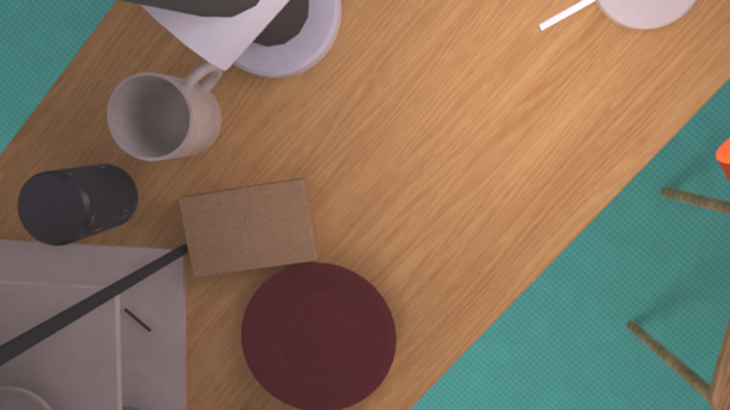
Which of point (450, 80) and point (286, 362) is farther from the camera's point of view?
point (286, 362)

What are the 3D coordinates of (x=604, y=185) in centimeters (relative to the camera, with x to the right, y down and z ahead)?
(26.2, -2.2, 63.2)

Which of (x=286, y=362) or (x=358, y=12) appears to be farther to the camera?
(x=286, y=362)

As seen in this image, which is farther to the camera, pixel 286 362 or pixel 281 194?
pixel 286 362

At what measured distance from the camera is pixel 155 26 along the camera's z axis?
637mm

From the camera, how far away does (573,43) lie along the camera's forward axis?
613 millimetres

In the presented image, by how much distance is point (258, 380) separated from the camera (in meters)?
0.669

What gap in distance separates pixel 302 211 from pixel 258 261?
74mm

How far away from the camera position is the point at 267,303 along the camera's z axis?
0.661 meters

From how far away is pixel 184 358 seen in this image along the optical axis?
2.241ft

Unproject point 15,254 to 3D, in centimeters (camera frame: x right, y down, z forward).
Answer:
(-40.7, 5.7, 67.5)

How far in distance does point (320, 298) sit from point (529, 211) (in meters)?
0.255

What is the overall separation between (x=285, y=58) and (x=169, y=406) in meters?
0.430

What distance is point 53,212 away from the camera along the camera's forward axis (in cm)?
55.8

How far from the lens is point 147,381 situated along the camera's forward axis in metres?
0.687

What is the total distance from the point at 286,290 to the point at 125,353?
0.690 feet

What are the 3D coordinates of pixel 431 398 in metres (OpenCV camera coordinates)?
(0.192, 0.558, 1.670)

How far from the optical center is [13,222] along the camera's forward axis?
0.678 m

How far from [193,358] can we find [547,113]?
0.494 meters

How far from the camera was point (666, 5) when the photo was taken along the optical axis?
590 millimetres

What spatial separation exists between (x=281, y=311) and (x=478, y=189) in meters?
0.264
